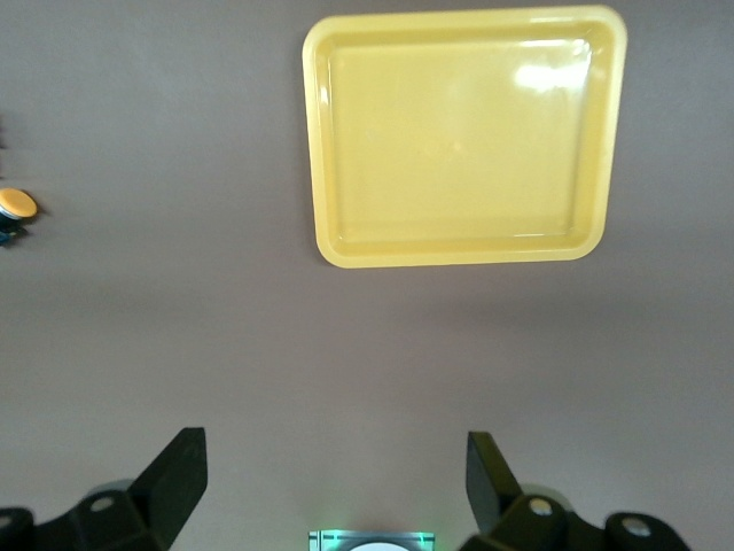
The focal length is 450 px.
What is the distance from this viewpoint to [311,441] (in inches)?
24.79

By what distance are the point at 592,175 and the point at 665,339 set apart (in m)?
0.25

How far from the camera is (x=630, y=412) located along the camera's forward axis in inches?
24.11

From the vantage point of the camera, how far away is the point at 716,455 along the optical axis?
0.63m

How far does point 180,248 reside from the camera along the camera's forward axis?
1.791 feet

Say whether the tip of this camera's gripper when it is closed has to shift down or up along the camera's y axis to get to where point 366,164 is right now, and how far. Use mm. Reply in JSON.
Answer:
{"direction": "up", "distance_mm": 190}

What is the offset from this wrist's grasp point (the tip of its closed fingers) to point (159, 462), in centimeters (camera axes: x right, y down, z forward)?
(-4.9, -0.7, -3.9)

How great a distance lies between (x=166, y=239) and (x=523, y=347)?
474mm

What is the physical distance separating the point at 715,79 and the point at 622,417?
434 mm

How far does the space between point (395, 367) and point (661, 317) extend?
1.153 feet

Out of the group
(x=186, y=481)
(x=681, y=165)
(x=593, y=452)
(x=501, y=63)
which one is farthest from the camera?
(x=593, y=452)

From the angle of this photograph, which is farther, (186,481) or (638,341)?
(638,341)

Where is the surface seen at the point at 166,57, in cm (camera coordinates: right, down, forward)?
(-22.2, -24.0, 48.2)

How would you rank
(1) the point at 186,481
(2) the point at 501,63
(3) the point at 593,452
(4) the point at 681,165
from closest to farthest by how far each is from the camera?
(1) the point at 186,481 < (2) the point at 501,63 < (4) the point at 681,165 < (3) the point at 593,452

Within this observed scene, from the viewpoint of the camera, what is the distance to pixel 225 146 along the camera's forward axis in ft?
1.67

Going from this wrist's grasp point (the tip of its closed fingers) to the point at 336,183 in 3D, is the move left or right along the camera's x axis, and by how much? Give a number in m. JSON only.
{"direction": "left", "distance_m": 0.028}

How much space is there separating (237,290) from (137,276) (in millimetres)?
128

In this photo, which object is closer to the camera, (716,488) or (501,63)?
(501,63)

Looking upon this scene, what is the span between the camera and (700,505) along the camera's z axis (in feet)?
2.16

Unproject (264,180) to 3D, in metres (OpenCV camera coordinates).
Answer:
(-0.124, -0.113, 0.521)

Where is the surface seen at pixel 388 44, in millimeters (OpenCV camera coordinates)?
(20, -252, 477)

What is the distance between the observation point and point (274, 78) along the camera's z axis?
0.49 metres

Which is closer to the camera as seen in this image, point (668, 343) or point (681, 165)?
point (681, 165)

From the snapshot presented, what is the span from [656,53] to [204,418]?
0.71 m

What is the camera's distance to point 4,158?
51.4cm

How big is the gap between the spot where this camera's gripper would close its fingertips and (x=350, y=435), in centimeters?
49.1

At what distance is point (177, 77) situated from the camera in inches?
19.19
